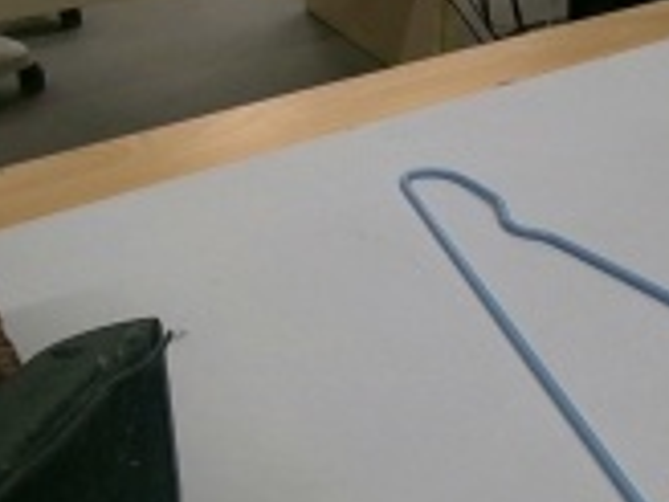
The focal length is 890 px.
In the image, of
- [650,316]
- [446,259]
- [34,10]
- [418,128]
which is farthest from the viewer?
[34,10]

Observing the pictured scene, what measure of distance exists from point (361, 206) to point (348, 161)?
0.044 m

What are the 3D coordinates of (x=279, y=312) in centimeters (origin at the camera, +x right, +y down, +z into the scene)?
(-2.2, 2.7, 38.9)

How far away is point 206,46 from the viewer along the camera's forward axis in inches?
80.80

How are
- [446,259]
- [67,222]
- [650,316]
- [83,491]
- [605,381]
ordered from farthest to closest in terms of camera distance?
[67,222] → [446,259] → [650,316] → [605,381] → [83,491]

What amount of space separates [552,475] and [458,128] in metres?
0.261

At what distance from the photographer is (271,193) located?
46.7 cm

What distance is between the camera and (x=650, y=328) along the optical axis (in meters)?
0.369

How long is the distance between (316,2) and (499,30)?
0.492 meters

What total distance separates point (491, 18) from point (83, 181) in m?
1.503

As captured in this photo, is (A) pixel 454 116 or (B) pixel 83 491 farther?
(A) pixel 454 116

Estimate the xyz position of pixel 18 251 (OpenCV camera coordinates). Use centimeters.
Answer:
(-14.4, 0.1, 43.5)

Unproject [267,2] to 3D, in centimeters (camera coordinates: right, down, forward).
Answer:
(-15.6, -61.2, 227.3)

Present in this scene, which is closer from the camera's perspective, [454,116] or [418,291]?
[418,291]

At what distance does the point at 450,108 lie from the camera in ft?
1.764

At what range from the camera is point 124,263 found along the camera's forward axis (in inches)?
16.67

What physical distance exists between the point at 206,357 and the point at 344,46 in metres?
1.752

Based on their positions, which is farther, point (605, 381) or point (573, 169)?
point (573, 169)

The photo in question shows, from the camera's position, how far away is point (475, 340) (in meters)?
0.368

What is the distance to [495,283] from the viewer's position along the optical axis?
0.398 metres

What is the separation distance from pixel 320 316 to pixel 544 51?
1.122 ft

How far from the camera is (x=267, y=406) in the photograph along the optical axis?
344 millimetres

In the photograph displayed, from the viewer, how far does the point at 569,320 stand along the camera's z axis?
1.231ft
